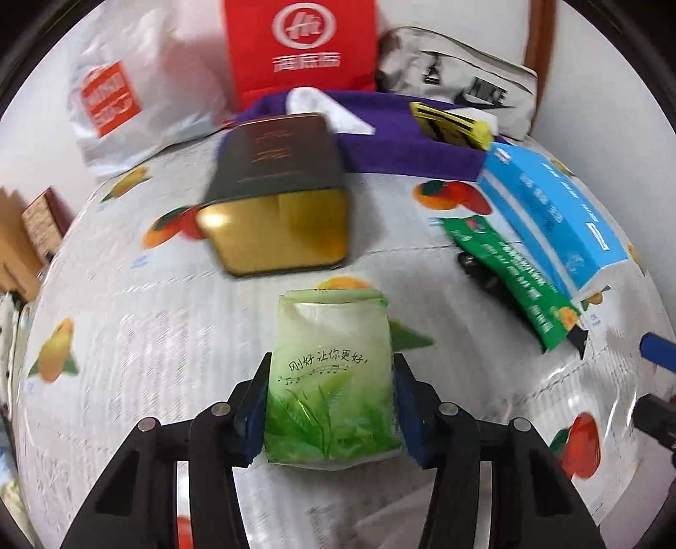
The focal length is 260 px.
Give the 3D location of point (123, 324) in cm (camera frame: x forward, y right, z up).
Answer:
(14.0, -15.0, -2.2)

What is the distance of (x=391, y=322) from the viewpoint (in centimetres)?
14.4

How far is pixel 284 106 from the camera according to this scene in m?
0.303

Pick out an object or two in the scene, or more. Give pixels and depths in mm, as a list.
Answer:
- tablecloth (148, 338): 135 mm
- green tissue pack (332, 380): 93 mm

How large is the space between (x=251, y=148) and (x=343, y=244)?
3.37 inches

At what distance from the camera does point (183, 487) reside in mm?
88

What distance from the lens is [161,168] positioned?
0.258 m

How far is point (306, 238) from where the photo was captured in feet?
0.458

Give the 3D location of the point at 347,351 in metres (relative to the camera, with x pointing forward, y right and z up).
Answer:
(0.099, 0.005, -0.022)

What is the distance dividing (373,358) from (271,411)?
0.044 meters

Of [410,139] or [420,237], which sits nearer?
[420,237]

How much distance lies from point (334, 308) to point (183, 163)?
296 mm

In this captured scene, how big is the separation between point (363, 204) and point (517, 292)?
135mm

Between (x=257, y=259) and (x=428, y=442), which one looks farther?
(x=257, y=259)

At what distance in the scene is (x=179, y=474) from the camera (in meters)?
0.092

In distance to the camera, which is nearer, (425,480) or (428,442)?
(428,442)

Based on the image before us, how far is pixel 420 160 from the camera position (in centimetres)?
21.5

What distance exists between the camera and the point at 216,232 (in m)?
0.126
